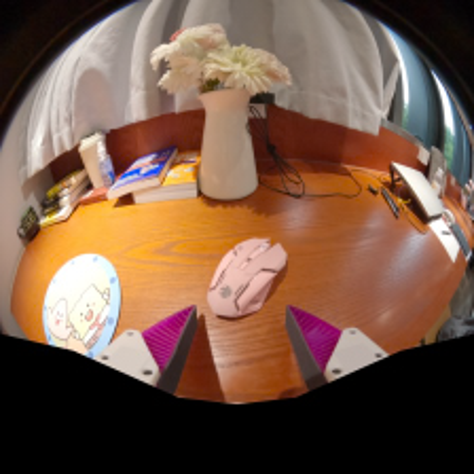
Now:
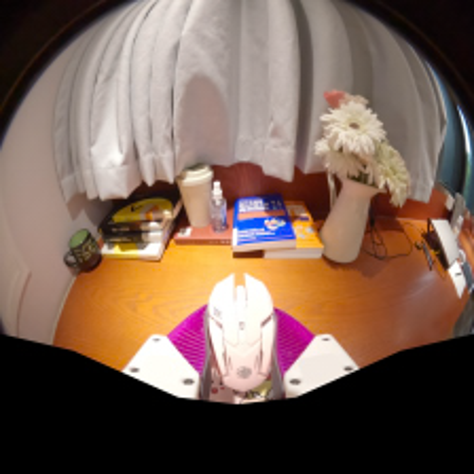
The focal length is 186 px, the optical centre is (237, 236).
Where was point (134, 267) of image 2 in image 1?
[53, 229]
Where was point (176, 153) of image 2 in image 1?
[72, 127]
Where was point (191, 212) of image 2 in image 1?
[91, 175]
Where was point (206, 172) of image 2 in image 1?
[95, 137]
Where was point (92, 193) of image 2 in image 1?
[28, 173]
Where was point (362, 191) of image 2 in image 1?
[215, 101]
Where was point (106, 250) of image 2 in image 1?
[42, 221]
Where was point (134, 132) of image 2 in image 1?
[49, 121]
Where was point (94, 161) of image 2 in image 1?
[30, 149]
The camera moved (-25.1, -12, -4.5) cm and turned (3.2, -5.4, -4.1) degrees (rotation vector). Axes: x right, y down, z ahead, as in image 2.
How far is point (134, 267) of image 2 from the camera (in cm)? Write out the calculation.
Same point in image 1: (53, 229)
Lens distortion: too large to triangulate
Depth by eye ≈ 42.3 cm
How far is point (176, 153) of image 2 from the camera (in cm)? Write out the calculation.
Same point in image 1: (72, 127)
Lens distortion: too large to triangulate
Depth by eye ≈ 34.1 cm
